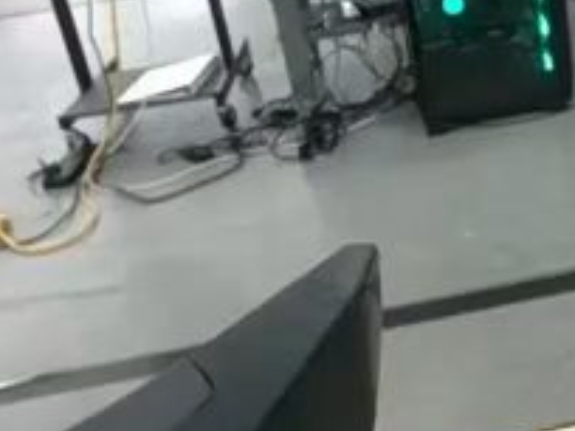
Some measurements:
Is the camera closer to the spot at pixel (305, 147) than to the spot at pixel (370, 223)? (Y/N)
N
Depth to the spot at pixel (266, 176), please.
~2.63 m
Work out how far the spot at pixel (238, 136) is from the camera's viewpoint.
~2.83 m
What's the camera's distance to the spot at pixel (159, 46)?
~3.45 m
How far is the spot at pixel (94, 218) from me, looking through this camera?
~2.63 m
